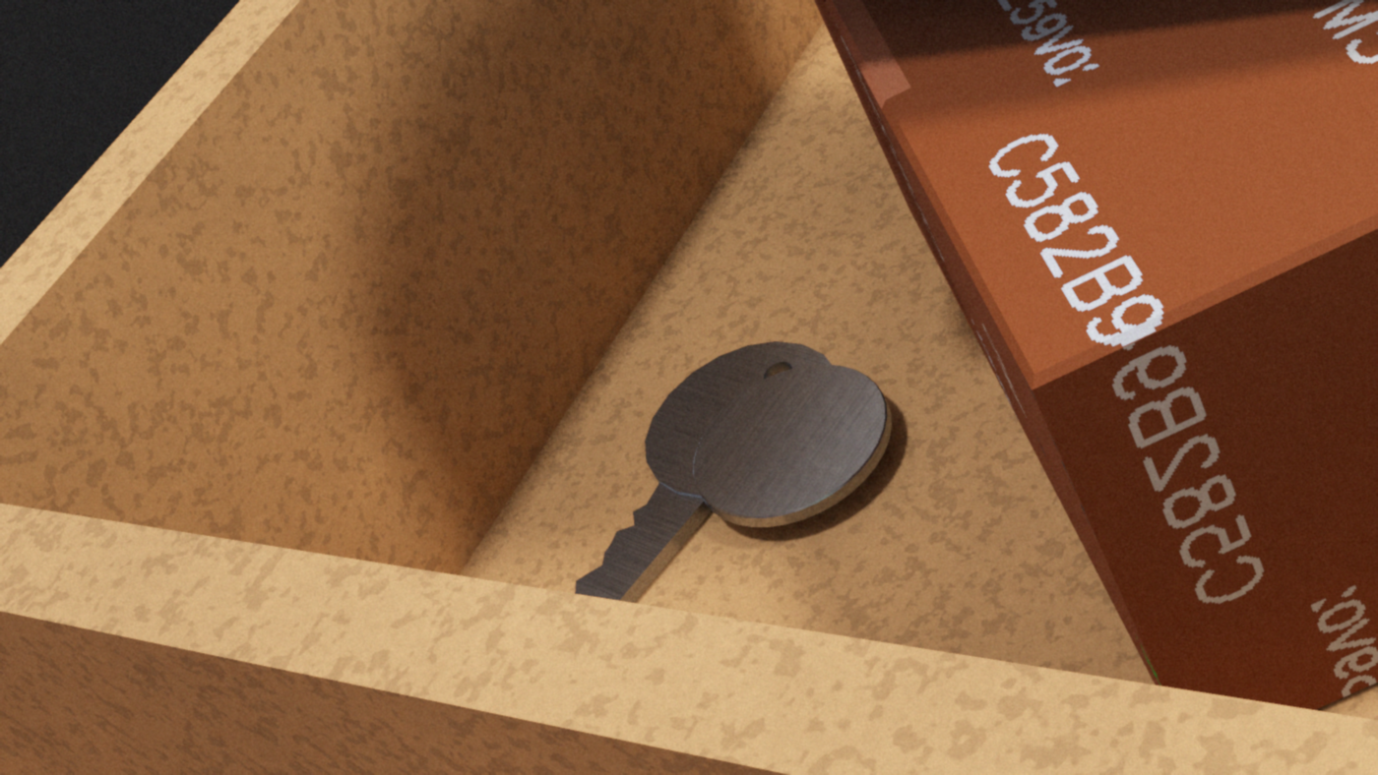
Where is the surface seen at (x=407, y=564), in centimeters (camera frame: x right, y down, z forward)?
(-3.6, 2.3, 27.2)

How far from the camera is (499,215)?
11.10 inches

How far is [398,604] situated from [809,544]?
0.325 feet

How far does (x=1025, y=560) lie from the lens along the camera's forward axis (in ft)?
0.790

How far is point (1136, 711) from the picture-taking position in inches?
5.08

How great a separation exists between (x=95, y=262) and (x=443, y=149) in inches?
2.20

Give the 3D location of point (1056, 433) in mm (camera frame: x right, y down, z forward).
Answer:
(31, 4, 182)

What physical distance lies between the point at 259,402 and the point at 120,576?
0.227 ft

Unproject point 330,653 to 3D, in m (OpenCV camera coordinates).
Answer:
(-0.028, 0.021, 0.164)

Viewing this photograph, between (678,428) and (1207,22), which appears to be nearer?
(1207,22)

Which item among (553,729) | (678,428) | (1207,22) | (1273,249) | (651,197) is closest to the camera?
(553,729)

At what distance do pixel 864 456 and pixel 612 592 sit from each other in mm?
35

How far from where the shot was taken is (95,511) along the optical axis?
9.16 inches

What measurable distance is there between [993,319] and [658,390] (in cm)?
10.8

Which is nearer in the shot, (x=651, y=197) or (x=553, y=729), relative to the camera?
(x=553, y=729)

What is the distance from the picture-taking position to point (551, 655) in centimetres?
15.4

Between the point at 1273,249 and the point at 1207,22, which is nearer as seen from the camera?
the point at 1273,249

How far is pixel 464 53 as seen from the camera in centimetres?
27.4

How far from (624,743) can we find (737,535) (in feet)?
0.390

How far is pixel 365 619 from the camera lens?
165 mm

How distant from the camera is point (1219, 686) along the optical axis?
205 millimetres

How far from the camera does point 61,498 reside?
0.229 metres

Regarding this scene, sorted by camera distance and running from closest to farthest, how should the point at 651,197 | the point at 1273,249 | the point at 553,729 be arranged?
the point at 553,729 → the point at 1273,249 → the point at 651,197
